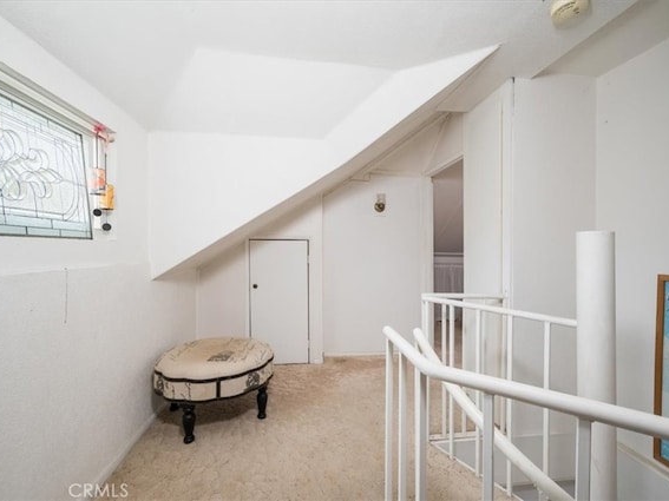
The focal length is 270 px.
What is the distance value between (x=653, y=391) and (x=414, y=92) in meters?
2.12

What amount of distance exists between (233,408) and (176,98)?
6.90 ft

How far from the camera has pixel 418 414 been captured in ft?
2.44

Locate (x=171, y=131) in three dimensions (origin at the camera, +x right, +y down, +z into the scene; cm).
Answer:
(-109, -81, 187)

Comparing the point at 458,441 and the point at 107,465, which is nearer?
the point at 107,465

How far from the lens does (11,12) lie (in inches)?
40.1

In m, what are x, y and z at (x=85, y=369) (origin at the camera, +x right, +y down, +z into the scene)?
(-1.16, 0.56, 1.32)

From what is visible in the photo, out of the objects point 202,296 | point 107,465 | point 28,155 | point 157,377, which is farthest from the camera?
point 202,296

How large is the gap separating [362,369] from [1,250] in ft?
8.27

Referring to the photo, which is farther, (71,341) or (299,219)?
(299,219)

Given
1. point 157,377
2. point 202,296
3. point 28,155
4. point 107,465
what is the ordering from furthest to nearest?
point 202,296, point 157,377, point 107,465, point 28,155

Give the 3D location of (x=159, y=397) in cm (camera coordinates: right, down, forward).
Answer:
(-123, 104, 197)

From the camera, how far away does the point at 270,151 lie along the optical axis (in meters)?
1.94

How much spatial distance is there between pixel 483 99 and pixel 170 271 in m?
2.58

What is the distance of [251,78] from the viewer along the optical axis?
157 cm

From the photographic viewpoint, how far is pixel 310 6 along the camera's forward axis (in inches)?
45.0

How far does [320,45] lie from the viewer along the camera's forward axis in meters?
1.37

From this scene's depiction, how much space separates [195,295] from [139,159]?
4.54 feet

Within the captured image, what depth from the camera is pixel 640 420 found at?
1.59 feet

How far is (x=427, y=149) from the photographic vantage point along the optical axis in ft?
9.70

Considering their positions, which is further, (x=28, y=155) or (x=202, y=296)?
(x=202, y=296)

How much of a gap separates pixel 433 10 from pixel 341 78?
1.94 ft

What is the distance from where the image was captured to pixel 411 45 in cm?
136
